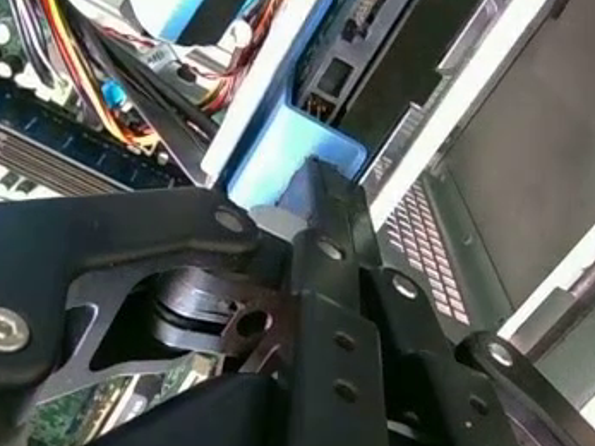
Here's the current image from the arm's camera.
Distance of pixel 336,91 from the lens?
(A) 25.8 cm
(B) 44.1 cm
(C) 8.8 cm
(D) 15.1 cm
(D) 15.1 cm
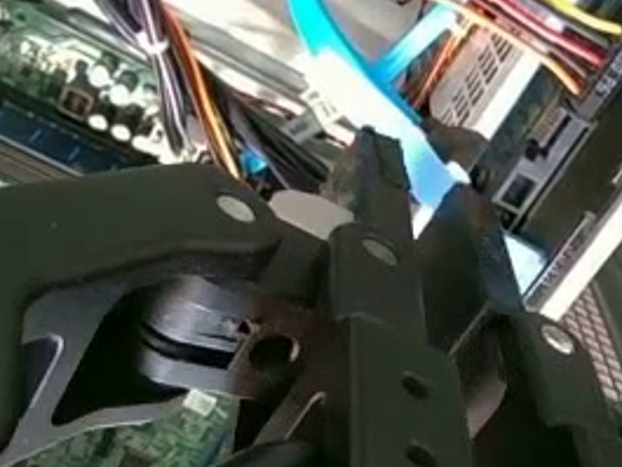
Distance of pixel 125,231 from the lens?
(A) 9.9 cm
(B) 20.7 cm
(A) 9.9 cm
